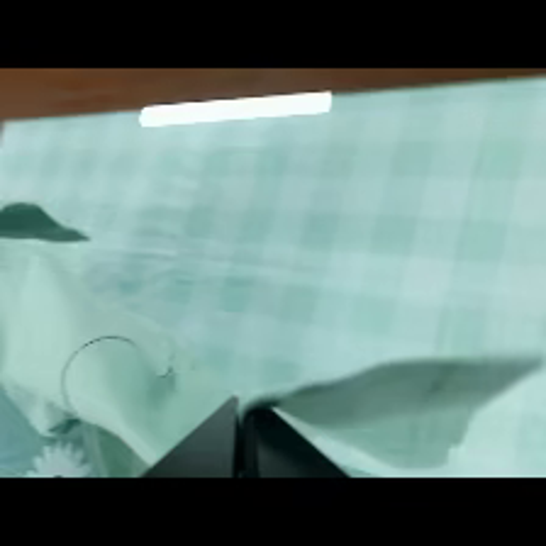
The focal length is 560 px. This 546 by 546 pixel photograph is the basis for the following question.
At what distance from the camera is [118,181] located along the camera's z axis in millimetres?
718

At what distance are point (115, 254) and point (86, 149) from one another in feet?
0.582

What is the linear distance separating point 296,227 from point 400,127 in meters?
0.138

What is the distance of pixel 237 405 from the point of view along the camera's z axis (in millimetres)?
186

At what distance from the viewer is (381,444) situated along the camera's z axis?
474 mm

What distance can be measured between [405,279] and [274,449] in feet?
1.243

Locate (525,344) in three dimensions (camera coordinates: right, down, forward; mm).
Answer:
(222, 32, 431)

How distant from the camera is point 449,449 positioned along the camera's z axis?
1.459ft

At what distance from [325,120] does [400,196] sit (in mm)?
129

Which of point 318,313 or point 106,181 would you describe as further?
point 106,181

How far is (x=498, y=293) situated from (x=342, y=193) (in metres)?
0.180

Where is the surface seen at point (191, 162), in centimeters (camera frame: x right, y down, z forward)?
(-5.4, -16.7, 66.1)

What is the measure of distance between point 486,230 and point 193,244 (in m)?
0.304

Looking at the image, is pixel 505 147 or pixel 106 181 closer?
pixel 505 147

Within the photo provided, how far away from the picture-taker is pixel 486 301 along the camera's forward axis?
17.89 inches

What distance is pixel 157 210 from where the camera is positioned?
0.671 meters

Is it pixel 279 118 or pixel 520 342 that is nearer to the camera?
pixel 520 342

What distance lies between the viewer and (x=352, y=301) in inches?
20.34

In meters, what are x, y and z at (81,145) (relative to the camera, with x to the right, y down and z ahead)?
(-0.214, -0.219, 0.772)

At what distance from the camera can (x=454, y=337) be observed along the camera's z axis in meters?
0.460

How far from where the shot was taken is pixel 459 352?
1.496 ft
